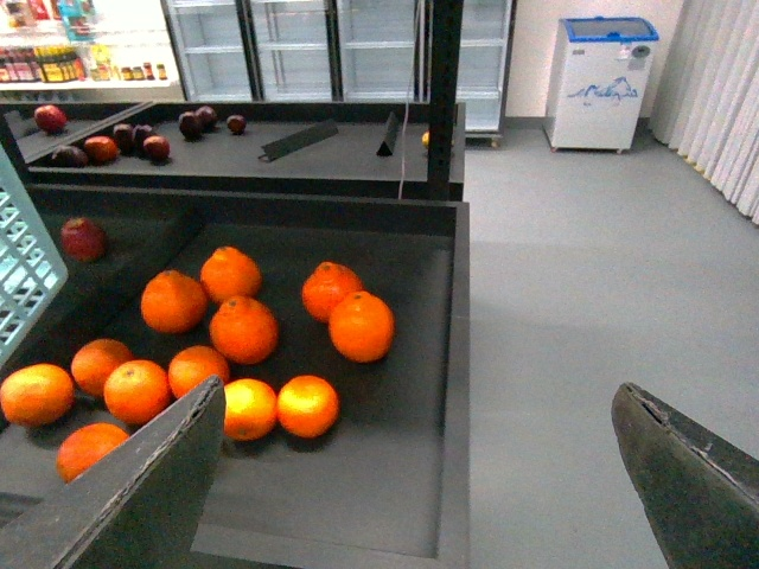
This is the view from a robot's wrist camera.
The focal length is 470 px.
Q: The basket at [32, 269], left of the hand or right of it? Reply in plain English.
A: To grasp the basket at [32, 269], the jaws have to slide left.
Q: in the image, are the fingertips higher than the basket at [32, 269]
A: No.
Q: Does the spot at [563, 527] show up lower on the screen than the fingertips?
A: Yes.
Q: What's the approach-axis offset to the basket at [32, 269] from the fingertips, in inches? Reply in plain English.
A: Looking down the gripper's axis, the fingertips are behind the basket at [32, 269] by 11.3 in.
